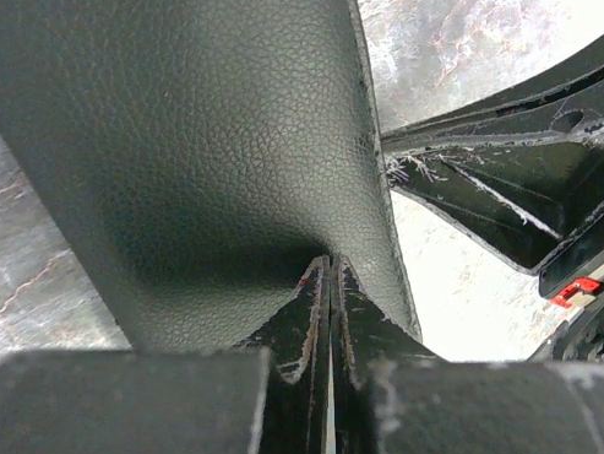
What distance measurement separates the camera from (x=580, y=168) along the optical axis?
150mm

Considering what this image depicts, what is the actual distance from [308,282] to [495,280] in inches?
8.60

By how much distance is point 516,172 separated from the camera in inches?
6.35

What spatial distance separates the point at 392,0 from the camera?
0.19 metres

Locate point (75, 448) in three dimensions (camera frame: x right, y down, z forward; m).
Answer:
(-0.014, 0.014, 0.032)

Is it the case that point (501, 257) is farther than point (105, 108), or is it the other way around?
point (501, 257)

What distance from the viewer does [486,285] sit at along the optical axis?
296 mm

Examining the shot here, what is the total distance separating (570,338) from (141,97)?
16.09 inches

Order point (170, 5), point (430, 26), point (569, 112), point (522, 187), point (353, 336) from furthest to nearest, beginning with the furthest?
point (430, 26), point (522, 187), point (569, 112), point (170, 5), point (353, 336)

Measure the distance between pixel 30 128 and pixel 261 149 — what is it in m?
0.06

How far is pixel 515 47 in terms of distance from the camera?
0.25 m

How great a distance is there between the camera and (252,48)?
0.403ft

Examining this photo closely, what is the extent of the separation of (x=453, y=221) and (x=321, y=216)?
0.06 metres

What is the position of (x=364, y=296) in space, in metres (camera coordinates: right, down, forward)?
(0.015, 0.016, 0.111)

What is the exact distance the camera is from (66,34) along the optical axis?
10.8cm

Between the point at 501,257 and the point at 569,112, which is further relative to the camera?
the point at 501,257

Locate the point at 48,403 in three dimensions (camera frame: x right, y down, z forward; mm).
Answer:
(-17, 12, 34)

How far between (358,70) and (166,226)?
0.225 ft

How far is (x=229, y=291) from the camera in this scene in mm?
145

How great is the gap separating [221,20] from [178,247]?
6.0 centimetres

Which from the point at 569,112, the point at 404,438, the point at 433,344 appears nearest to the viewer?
the point at 404,438

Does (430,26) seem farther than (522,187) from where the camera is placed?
Yes

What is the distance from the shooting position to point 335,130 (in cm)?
13.8
